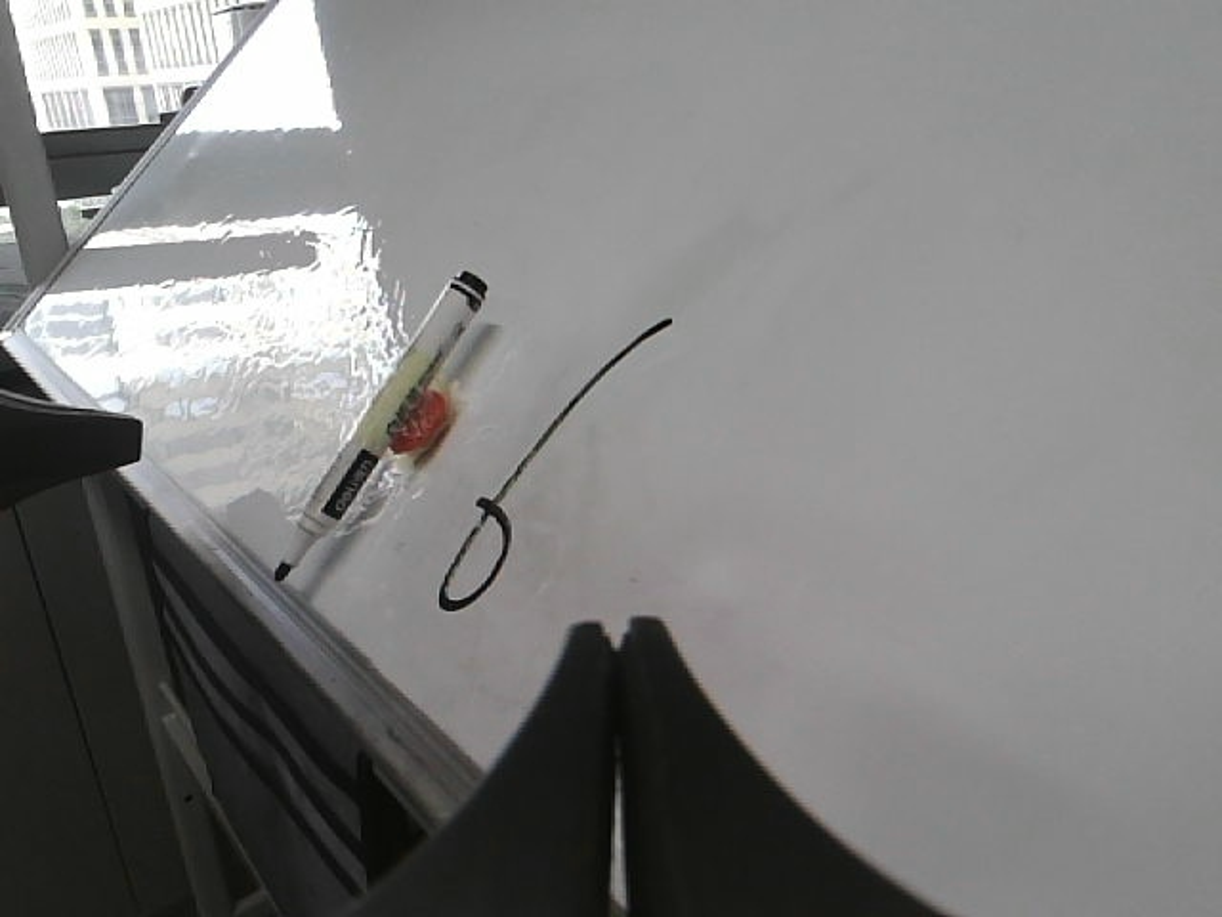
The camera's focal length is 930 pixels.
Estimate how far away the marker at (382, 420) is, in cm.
36.2
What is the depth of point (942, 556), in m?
0.229
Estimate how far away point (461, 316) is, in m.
0.368
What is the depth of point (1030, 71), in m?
0.297
